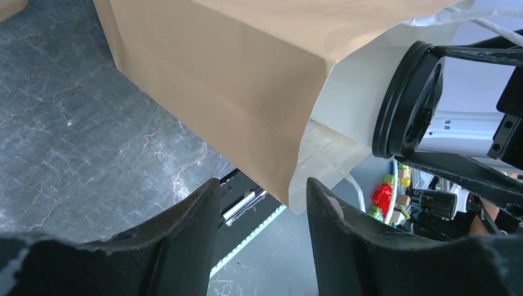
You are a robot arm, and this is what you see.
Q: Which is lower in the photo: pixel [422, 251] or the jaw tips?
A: pixel [422, 251]
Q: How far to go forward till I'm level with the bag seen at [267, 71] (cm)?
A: 3.1cm
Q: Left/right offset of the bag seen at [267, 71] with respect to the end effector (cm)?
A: right 0.3cm
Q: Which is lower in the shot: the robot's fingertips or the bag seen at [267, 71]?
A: the robot's fingertips
